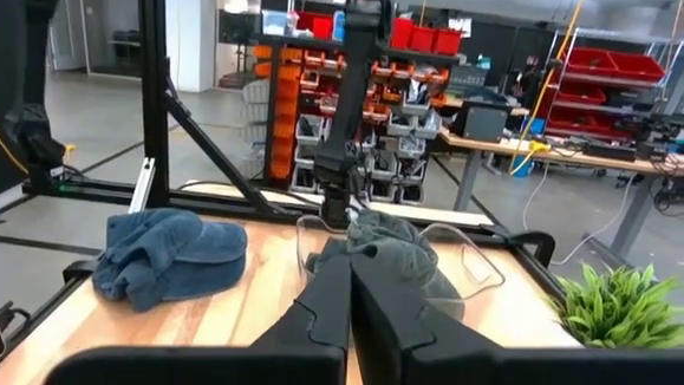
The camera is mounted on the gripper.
<question>longest dimension the blue hat
Use millimetres. A rough figure will do.</question>
<answer>Roughly 212 millimetres</answer>
